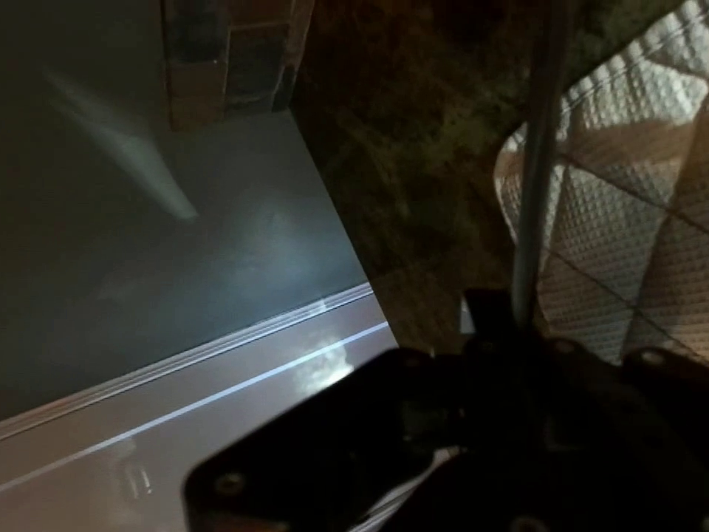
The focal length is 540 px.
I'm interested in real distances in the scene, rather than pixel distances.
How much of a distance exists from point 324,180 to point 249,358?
1.161m

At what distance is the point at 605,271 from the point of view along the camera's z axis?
0.760ft

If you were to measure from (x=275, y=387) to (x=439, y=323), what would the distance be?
1.257 meters

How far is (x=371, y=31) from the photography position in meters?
0.354

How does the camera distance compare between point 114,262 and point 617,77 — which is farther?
point 114,262

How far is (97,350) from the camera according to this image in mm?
1146

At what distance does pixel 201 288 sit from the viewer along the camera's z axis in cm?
105.8

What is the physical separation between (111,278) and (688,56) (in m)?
0.800

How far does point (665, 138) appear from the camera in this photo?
0.186m

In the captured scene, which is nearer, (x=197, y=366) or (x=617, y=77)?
(x=617, y=77)

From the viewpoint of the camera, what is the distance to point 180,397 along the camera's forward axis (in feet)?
4.948

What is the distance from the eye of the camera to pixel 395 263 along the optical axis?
43.8 centimetres

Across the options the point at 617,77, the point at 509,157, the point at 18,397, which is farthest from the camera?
the point at 18,397

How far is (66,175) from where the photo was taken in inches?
20.43

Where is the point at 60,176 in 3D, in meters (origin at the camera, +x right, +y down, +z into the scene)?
(-0.268, -0.082, 0.516)

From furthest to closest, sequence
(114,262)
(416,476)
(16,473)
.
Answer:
(16,473)
(114,262)
(416,476)

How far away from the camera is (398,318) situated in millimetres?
469

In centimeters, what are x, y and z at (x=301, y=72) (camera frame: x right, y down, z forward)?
(-4.6, -16.9, 47.8)

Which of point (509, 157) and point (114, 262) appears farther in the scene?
point (114, 262)

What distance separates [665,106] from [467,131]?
0.415 ft

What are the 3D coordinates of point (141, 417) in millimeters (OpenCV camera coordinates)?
(-560, 399, 1468)

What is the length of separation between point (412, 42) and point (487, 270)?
14.2 cm

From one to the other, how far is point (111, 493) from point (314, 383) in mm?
584
